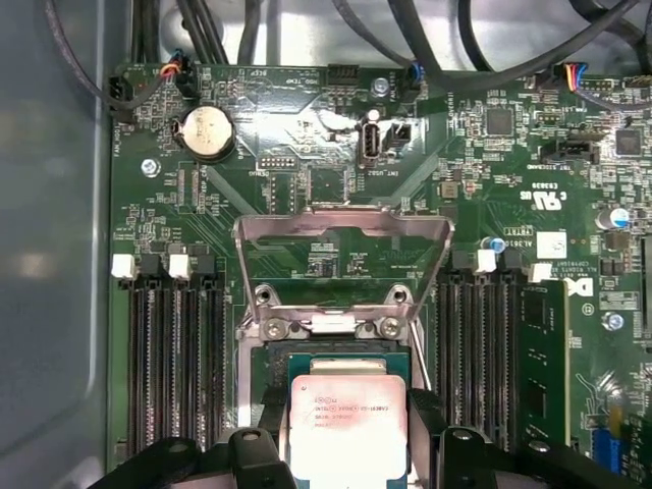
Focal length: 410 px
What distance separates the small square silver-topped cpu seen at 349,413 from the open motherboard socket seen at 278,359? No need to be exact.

about 0.03 meters

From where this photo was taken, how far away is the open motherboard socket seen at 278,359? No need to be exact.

about 0.16 meters

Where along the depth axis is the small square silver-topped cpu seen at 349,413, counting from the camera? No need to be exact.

about 0.15 meters

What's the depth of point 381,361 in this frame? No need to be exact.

about 0.16 meters

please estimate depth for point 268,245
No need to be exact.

about 0.17 meters

